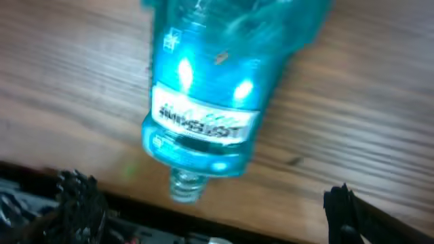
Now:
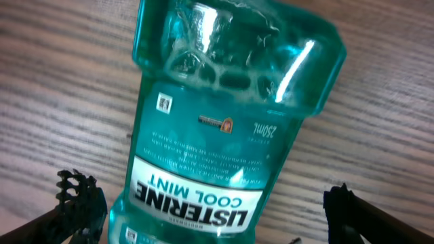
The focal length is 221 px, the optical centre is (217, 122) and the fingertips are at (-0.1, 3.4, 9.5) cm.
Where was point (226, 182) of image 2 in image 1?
[225, 103]
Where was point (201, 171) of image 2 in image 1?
[204, 94]
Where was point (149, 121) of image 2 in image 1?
[161, 57]
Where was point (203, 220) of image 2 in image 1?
[207, 132]
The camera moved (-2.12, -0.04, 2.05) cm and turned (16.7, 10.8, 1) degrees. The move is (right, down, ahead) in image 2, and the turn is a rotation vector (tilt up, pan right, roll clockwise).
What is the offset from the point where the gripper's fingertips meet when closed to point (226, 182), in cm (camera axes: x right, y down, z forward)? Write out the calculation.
In image 1: (225, 103)
Lens distortion: small
Without the rotation = (225, 103) rotated by (-16.7, -10.8, -1) degrees = (183, 169)
Shift in x = 183 − 226 = -43 px
Pixels from centre = 183 − 217 = -34 px
Depth = (focal length × move right − pixels from centre × move ahead) ÷ shift = (221 × (-2.12) − (-34) × 2.05) ÷ (-43) = (-468.52 − (-69.7)) ÷ (-43) = -398.82 ÷ (-43) = 9.3 cm
Right of the camera = (x − centre x) × depth ÷ focal length = (226 − 217) × 9.3 ÷ 221 = 0.4 cm
Down from the camera = (y − centre y) × depth ÷ focal length = (182 − 122) × 9.3 ÷ 221 = 2.5 cm
Offset = (right, down, depth) − fingertips = (0.4, 2.5, 9.3) − (-0.1, 3.4, 9.5) = (0.5, -0.9, -0.2) cm
Between the fingers? yes
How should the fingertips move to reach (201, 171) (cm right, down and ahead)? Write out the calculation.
In image 1: (204, 94)
Lens distortion: small
Without the rotation = (204, 94) rotated by (-16.7, -10.8, -1) degrees = (161, 160)
Shift in x = 161 − 201 = -40 px
Pixels from centre = 161 − 217 = -56 px
Depth = (focal length × move right − pixels from centre × move ahead) ÷ shift = (221 × (-2.12) − (-56) × 2.05) ÷ (-40) = (-468.52 − (-114.8)) ÷ (-40) = -353.72 ÷ (-40) = 8.8 cm
Right of the camera = (x − centre x) × depth ÷ focal length = (201 − 217) × 8.8 ÷ 221 = -0.6 cm
Down from the camera = (y − centre y) × depth ÷ focal length = (171 − 122) × 8.8 ÷ 221 = 2.0 cm
Offset = (right, down, depth) − fingertips = (-0.6, 2.0, 8.8) − (-0.1, 3.4, 9.5) = (-0.5, -1.4, -0.7) cm
Between the fingers? maybe
